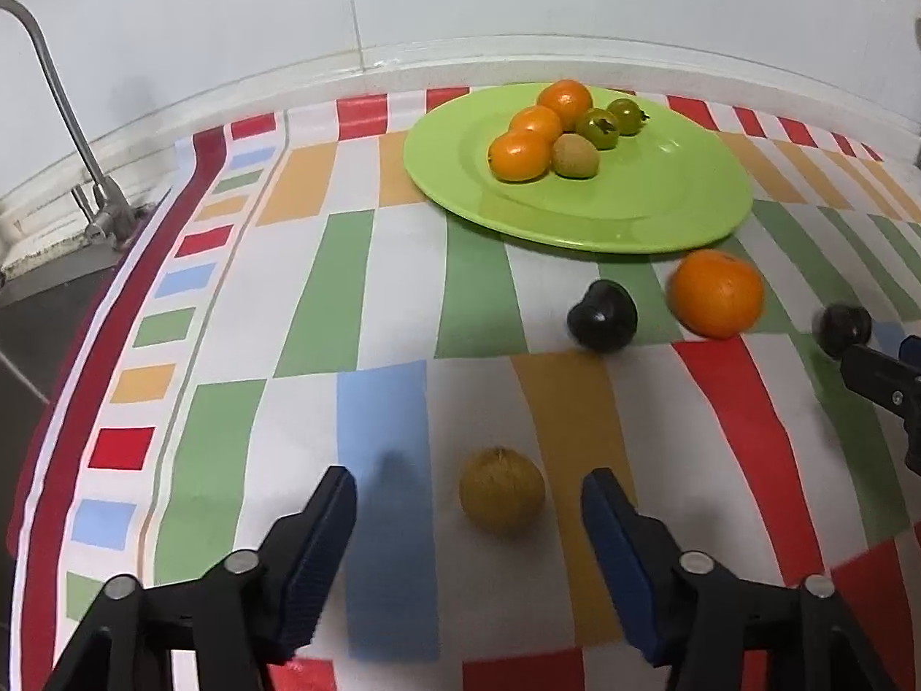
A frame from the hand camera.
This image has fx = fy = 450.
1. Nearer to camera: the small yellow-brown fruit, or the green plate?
The small yellow-brown fruit
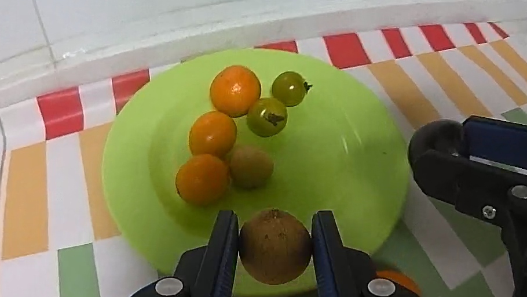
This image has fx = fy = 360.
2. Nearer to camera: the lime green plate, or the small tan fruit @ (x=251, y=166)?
The small tan fruit
